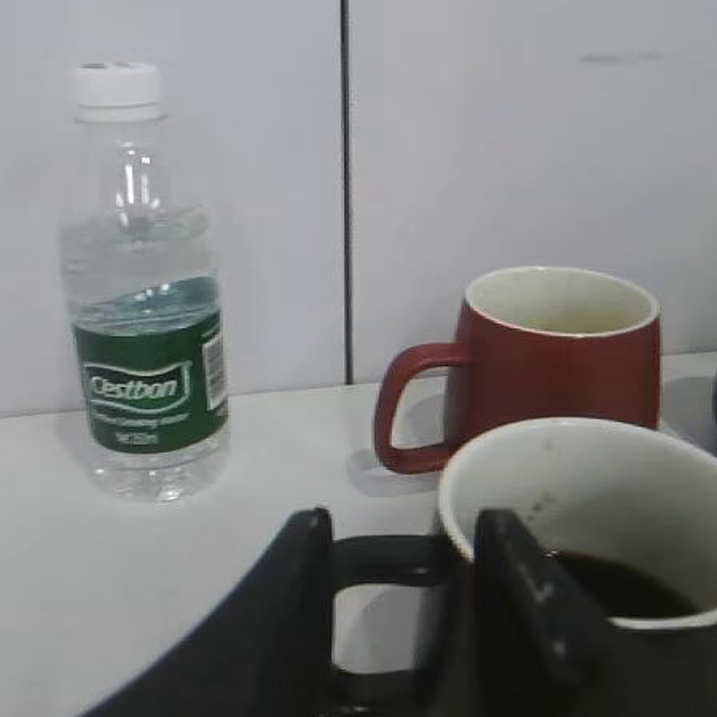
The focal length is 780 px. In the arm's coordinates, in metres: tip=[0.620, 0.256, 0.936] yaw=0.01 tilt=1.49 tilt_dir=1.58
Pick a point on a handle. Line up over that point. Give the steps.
Handle: at (418, 359)
Where the gripper would land: below the image
Error right in the image: about 0.009 m
Error up in the image: about 0.188 m
Image right, in the arm's axes = (cos(yaw), sin(yaw)) = (cos(0.01), sin(0.01)) = (1.000, 0.010)
Image up, in the arm's axes = (-sin(yaw), cos(yaw)) = (-0.010, 1.000)
Move = error right * image right + error up * image up = 0.009 * (1.000, 0.010) + 0.188 * (-0.010, 1.000) = (0.007, 0.188) m
Goal = tip + move = (0.620, 0.256) + (0.007, 0.188) = (0.627, 0.444) m
Length of the move = sqrt(0.007^2 + 0.188^2) = 0.188 m
Already lined up (within 0.02 m)? 0.188 >= 0.02, so no
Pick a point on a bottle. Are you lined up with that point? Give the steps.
Bottle: at (137, 258)
Where the gripper would land: below the image
Error right in the image: about -0.099 m
Error up in the image: about 0.194 m
Image right, in the arm's axes = (cos(yaw), sin(yaw)) = (cos(0.01), sin(0.01)) = (1.000, 0.010)
Image up, in the arm's axes = (-sin(yaw), cos(yaw)) = (-0.010, 1.000)
Move = error right * image right + error up * image up = -0.099 * (1.000, 0.010) + 0.194 * (-0.010, 1.000) = (-0.101, 0.193) m
Goal = tip + move = (0.620, 0.256) + (-0.101, 0.193) = (0.519, 0.449) m
Length of the move = sqrt((-0.101)^2 + 0.193^2) = 0.218 m
Lined up (within 0.02 m)? 0.218 >= 0.02, so no
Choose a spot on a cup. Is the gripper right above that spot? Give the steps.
Cup: at (552, 341)
Where the gripper would land: below the image
Error right in the image: about 0.058 m
Error up in the image: about 0.170 m
Image right, in the arm's axes = (cos(yaw), sin(yaw)) = (cos(0.01), sin(0.01)) = (1.000, 0.010)
Image up, in the arm's axes = (-sin(yaw), cos(yaw)) = (-0.010, 1.000)
Move = error right * image right + error up * image up = 0.058 * (1.000, 0.010) + 0.170 * (-0.010, 1.000) = (0.056, 0.171) m
Goal = tip + move = (0.620, 0.256) + (0.056, 0.171) = (0.676, 0.427) m
Length of the move = sqrt(0.056^2 + 0.171^2) = 0.180 m
Lined up (within 0.02 m)? 0.180 >= 0.02, so no
